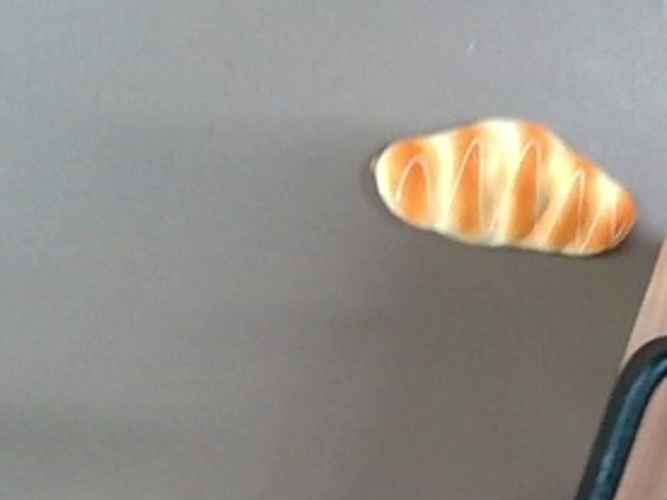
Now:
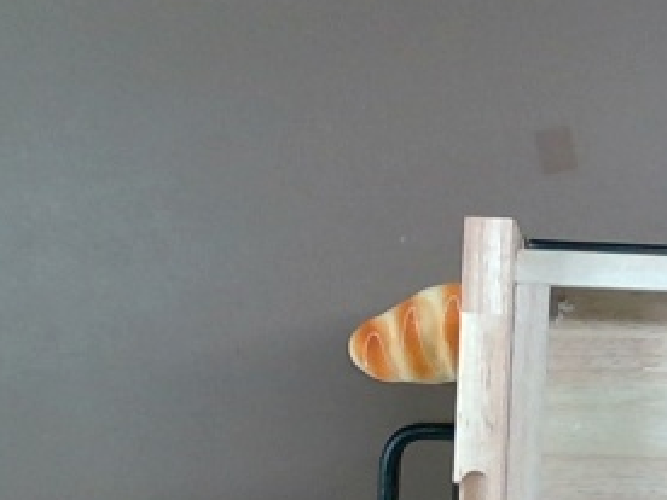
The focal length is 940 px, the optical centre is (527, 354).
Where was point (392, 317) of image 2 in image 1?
[449, 145]
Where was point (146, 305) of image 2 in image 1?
[90, 26]
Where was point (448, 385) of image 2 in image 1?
[478, 247]
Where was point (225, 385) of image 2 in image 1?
[183, 170]
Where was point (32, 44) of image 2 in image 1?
out of view
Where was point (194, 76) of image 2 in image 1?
out of view
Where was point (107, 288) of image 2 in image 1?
out of view
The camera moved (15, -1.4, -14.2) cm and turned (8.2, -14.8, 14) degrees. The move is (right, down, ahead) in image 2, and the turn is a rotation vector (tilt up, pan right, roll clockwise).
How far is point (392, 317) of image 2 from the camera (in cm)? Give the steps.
Same point in image 1: (449, 145)
Lens distortion: small
With the camera's turn undone = (449, 145) rotated by (-8.2, 14.8, -14) degrees = (659, 276)
Parallax in x = 659 - 392 = 267 px
Pixels from centre = 659 - 527 = 132 px
Depth = (focal length * move right - pixels from centre * move ahead) / parallax = (940 * 15 - 132 * (-14.2)) / 267 = (14100 - (-1874.4)) / 267 = 15974.4 / 267 = 59.8 cm
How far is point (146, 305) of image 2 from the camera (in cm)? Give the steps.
Same point in image 1: (90, 26)
Lens distortion: small
With the camera's turn undone = (90, 26) rotated by (-8.2, 14.8, -14) degrees = (324, 264)
Parallax in x = 324 - 146 = 178 px
Pixels from centre = 324 - 527 = -203 px
Depth = (focal length * move right - pixels from centre * move ahead) / parallax = (940 * 15 - (-203) * (-14.2)) / 178 = (14100 - 2882.6) / 178 = 11217.4 / 178 = 63.0 cm
